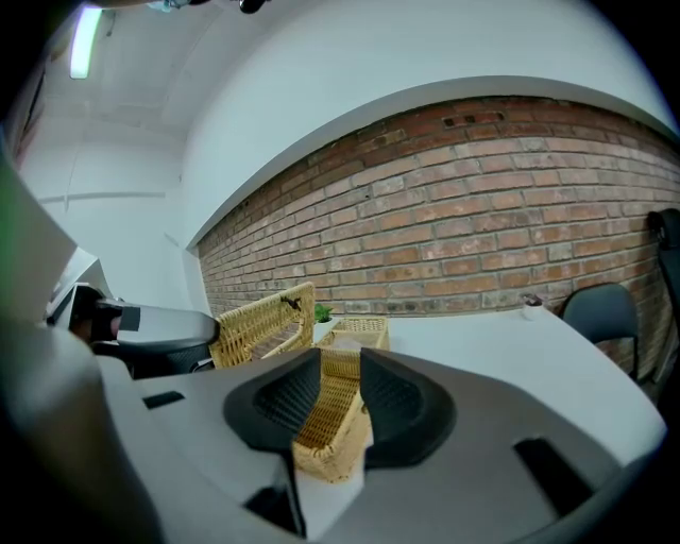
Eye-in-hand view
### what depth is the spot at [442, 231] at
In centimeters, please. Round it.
42cm

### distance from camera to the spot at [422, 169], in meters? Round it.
0.41m

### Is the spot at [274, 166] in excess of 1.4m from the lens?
no

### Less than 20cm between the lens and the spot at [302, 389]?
yes

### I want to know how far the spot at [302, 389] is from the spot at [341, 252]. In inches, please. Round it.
21in

